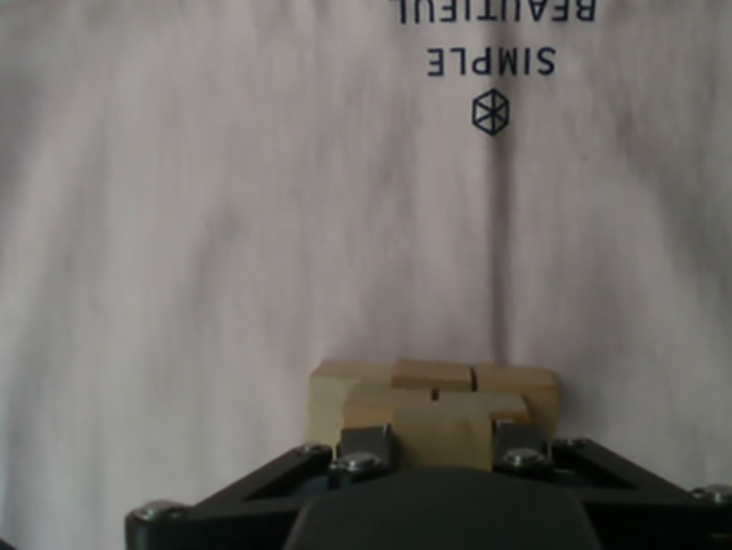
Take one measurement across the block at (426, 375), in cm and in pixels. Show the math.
Real span ≈ 3.0 cm
Endpoints: (392, 373), (472, 378)
Apparent span = √((472 - 392)² + (378 - 373)²) = 80 px
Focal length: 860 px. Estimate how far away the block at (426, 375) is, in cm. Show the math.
Distance from the camera = focal length · real span / apparent span = 860 · 3.0 / 80 = 32.2 cm
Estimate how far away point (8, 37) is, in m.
0.328
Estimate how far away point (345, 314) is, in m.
0.345
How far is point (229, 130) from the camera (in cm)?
34.2
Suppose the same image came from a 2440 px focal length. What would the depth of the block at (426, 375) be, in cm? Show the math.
Distance from the camera = focal length · real span / apparent span = 2440 · 3.0 / 80 = 91.5 cm
